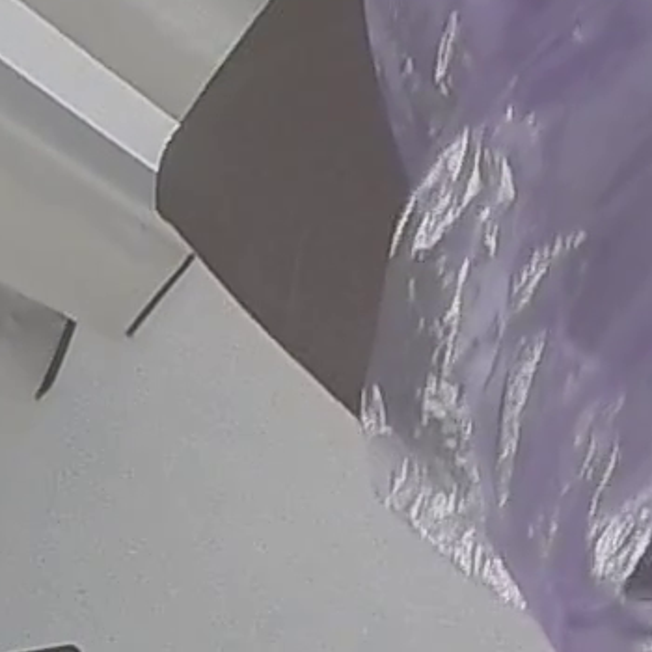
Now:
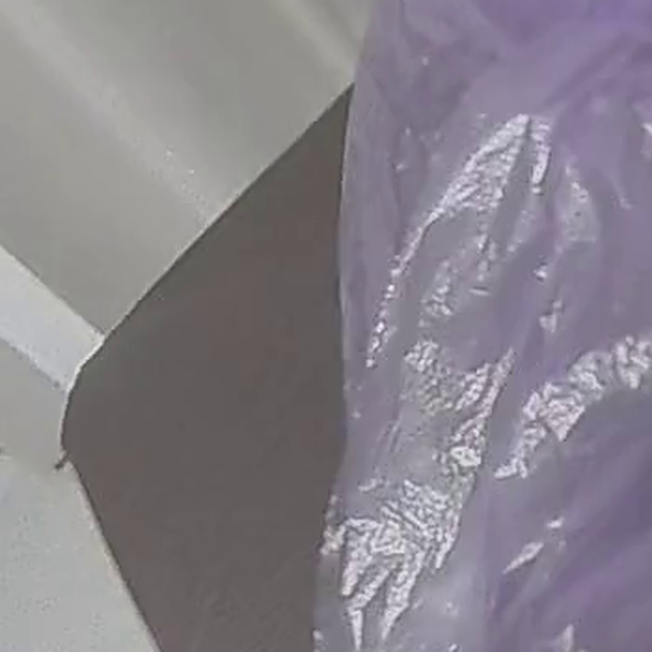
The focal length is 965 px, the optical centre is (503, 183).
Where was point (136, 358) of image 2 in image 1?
[210, 127]
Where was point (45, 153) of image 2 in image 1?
[89, 29]
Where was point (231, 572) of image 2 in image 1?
[308, 253]
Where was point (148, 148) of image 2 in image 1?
out of view
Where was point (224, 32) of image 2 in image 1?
out of view
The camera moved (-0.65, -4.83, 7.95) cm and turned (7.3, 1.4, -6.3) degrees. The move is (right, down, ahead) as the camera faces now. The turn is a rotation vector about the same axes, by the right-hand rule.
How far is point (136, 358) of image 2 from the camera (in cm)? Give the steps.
Same point in image 1: (210, 127)
Lens distortion: too large to triangulate
Depth by eye ~ 32.4 cm
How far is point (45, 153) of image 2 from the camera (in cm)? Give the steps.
Same point in image 1: (89, 29)
Lens distortion: too large to triangulate
Depth by eye ~ 70.9 cm
